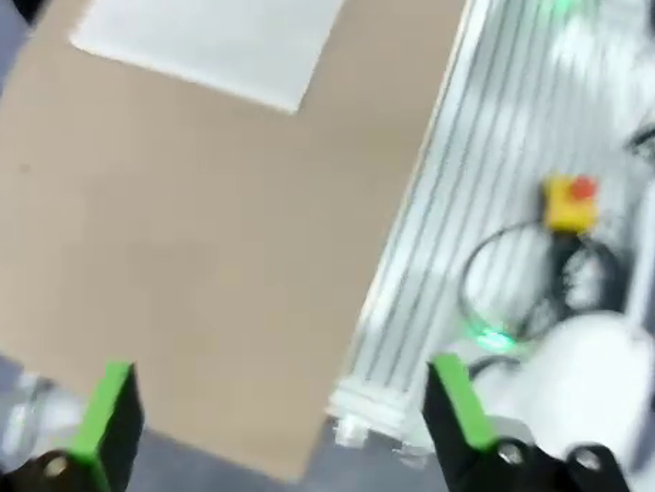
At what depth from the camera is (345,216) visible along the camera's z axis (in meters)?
0.626

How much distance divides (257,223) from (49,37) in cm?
42.2

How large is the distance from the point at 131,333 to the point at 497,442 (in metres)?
0.588

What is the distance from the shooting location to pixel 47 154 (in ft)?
2.046

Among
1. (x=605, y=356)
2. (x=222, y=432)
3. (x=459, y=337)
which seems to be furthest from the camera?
(x=459, y=337)

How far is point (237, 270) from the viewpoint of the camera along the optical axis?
0.620 m

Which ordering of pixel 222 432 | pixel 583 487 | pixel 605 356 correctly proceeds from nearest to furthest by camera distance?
pixel 583 487
pixel 605 356
pixel 222 432

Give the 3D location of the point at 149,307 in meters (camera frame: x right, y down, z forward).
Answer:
(-0.221, 0.079, 0.616)

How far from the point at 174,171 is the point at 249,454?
1.214 ft

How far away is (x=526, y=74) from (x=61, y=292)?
0.783m

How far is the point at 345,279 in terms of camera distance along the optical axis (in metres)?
0.622

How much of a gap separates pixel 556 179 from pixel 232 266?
0.483m

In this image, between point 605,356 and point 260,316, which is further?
point 260,316

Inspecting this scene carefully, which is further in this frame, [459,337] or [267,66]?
[459,337]

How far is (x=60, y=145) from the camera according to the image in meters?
0.625

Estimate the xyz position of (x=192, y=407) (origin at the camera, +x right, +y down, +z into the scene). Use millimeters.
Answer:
(-167, 204, 612)

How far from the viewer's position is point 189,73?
2.078ft

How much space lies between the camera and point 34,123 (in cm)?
62.5

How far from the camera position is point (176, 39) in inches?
25.04

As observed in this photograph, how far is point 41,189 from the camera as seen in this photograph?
2.037 feet

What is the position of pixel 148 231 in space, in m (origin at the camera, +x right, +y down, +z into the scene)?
(-0.224, -0.018, 0.621)

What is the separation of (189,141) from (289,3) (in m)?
0.232

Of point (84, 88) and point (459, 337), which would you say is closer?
point (84, 88)
